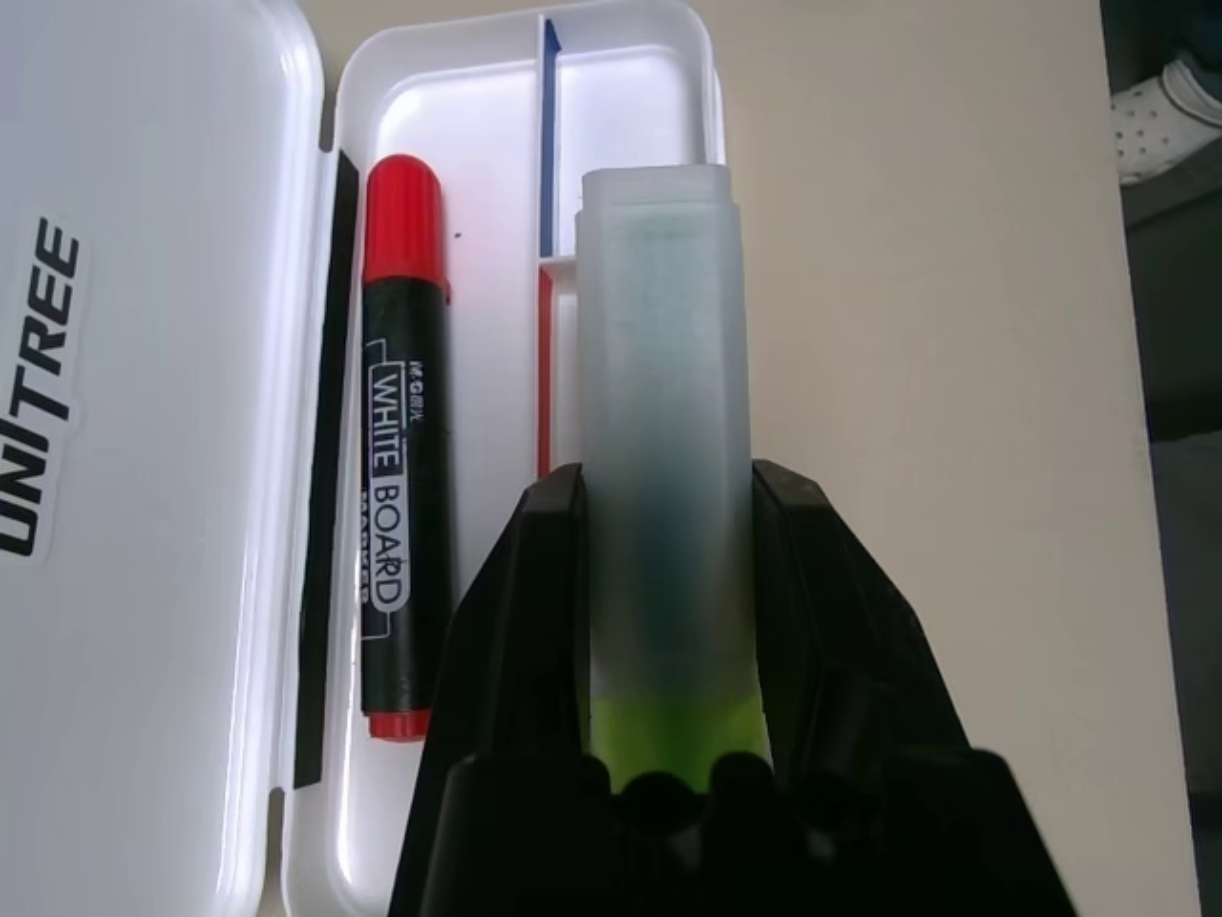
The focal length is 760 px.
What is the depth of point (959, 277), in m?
0.155
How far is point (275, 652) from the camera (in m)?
0.147
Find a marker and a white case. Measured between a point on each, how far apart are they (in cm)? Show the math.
Marker: pixel (405, 377), depth ≈ 15.3 cm
White case: pixel (159, 119), depth ≈ 13.9 cm
Gap in the image plane ≈ 6.3 cm
Depth gap = 15.3 − 13.9 = 1.4 cm
Distance = √(gap in the image plane² + depth gap²) = √(6.3² + 1.4²) = 6.5 cm
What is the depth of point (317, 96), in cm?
16.9
